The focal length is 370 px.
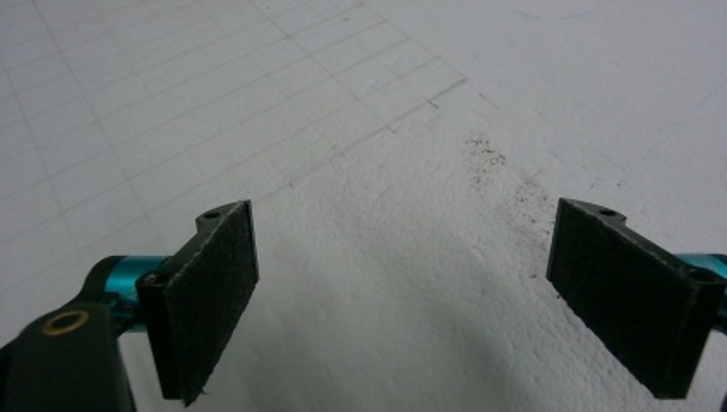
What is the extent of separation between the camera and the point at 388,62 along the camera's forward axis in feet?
0.582

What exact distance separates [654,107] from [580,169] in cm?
5.4

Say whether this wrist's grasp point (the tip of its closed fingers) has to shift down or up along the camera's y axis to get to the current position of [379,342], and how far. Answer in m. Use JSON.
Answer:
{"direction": "down", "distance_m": 0.034}

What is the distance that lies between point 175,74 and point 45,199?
76 mm

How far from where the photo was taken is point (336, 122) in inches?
6.17

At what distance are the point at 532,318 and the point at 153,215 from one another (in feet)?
0.433

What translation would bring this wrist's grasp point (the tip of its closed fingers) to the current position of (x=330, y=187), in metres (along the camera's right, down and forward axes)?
(-0.021, -0.013, 0.027)

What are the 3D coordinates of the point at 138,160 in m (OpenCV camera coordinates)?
(-0.089, -0.018, 0.146)

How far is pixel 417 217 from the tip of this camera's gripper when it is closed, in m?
0.023

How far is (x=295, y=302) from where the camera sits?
0.116 meters

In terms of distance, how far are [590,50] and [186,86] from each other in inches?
7.66

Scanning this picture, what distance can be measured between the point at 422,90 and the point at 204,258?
0.418 ft

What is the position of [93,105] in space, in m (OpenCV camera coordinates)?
(-0.119, -0.044, 0.163)

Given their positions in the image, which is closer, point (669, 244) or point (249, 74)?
point (669, 244)

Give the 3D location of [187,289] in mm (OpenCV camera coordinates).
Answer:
(-31, 15, 66)

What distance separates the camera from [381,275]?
4.76 inches

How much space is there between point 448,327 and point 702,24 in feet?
0.705

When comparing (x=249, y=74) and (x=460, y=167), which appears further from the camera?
(x=249, y=74)

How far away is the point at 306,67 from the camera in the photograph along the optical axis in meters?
0.175

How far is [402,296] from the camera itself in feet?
0.384

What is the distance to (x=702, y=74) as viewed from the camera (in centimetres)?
17.3

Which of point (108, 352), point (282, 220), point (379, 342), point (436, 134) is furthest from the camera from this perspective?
point (436, 134)

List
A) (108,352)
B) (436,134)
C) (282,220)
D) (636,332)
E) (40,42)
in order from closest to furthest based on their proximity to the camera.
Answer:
(108,352)
(636,332)
(282,220)
(436,134)
(40,42)

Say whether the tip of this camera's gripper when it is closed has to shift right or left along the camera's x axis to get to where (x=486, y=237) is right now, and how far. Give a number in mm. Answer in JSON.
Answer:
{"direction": "right", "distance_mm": 33}

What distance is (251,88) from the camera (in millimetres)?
168

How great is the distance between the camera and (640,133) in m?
0.154
